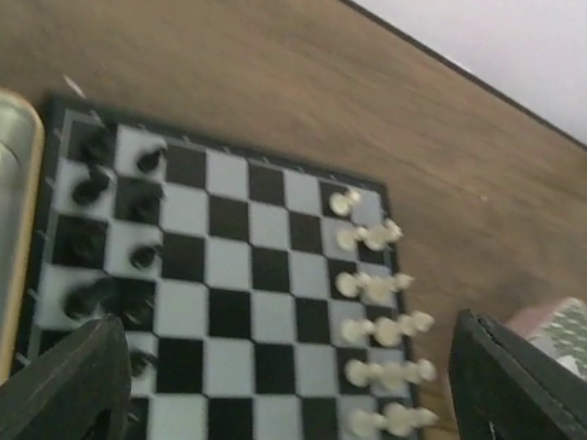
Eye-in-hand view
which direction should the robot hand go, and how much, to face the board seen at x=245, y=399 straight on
That's 2.6 centimeters to the left and 20.1 centimeters down.
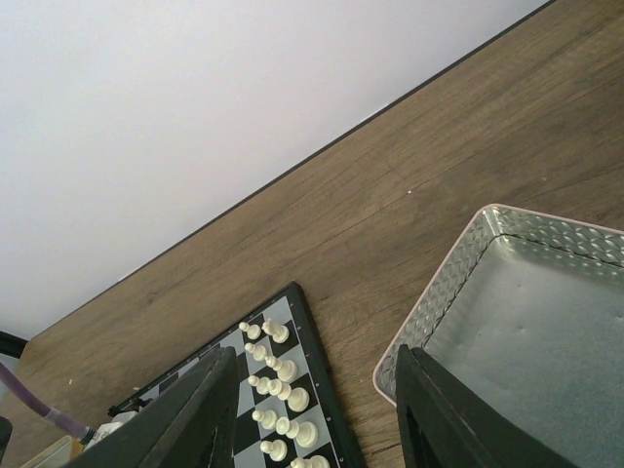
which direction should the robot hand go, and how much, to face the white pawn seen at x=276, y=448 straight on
That's 3.1 centimeters to the left and 22.2 centimeters down.
